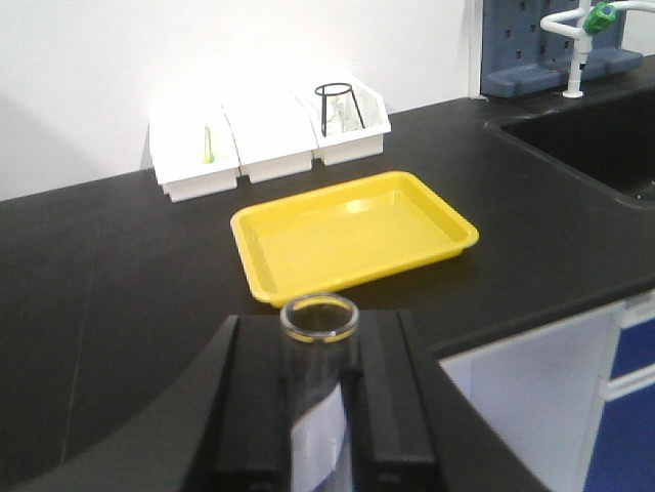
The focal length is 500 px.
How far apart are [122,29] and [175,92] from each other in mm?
157

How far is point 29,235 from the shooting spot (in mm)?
951

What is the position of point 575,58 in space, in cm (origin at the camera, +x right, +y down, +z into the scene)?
(51.5, -32.9, 101.4)

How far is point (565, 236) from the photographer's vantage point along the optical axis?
2.410ft

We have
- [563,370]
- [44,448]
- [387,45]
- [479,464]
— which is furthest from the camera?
[387,45]

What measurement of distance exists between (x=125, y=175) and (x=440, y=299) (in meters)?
0.789

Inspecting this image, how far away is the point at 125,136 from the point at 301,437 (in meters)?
1.117

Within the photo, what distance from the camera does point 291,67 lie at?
1.142 metres

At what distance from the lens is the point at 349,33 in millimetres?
1143

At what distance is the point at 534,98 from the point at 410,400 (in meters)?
1.275

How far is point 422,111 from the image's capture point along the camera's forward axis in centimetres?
124.7

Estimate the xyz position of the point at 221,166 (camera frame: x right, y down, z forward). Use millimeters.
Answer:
(-182, -109, 959)

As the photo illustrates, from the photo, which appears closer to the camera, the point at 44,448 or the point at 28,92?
the point at 44,448

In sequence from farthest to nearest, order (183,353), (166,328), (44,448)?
(166,328), (183,353), (44,448)

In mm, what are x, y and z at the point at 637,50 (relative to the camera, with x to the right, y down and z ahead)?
(867, -469, 1377)

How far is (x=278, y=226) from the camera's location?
863mm

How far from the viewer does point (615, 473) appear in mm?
915

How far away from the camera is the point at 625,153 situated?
1251 millimetres

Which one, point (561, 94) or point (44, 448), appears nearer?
point (44, 448)

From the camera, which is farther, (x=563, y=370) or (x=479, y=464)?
(x=563, y=370)

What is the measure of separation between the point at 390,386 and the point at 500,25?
129.1 centimetres

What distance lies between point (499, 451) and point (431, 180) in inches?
34.75

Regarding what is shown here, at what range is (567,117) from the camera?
1.148 metres
